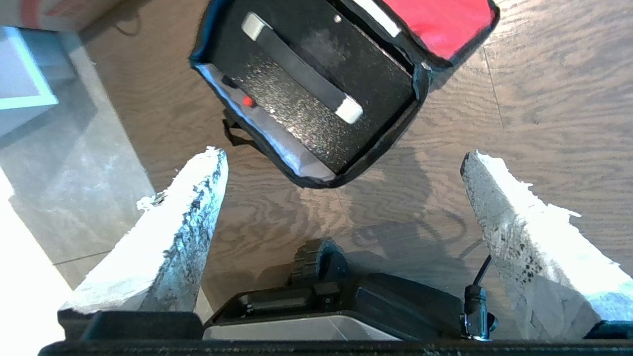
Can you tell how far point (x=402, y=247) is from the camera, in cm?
61.6 centimetres
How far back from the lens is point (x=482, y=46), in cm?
47.0 centimetres
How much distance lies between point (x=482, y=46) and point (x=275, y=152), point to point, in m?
0.346 metres
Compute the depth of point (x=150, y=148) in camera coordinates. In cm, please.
72.5 centimetres
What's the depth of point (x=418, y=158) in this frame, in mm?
552 millimetres
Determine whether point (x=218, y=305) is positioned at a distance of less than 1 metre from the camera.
yep
